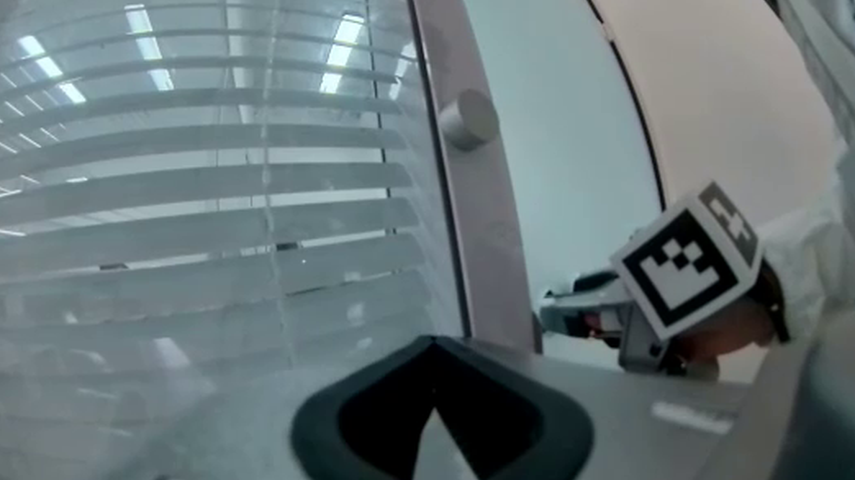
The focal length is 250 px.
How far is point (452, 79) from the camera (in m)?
0.132
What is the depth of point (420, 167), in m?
0.131
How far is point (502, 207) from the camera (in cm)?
13.4
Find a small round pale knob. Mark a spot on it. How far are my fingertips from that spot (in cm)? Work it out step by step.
Where the fingertips would meet: pixel (438, 328), depth: about 11.0 cm
Small round pale knob: pixel (465, 123), depth: about 12.0 cm
Ahead = object depth - fingertip depth = 12.0 - 11.0 = 1.0 cm
Right of the fingertips: about 1.5 cm
Down from the fingertips: about -10.0 cm
Total distance = sqrt(ahead^2 + right^2 + down^2) = sqrt(1.0^2 + 1.5^2 + (-10.0)^2) = 10.2 cm
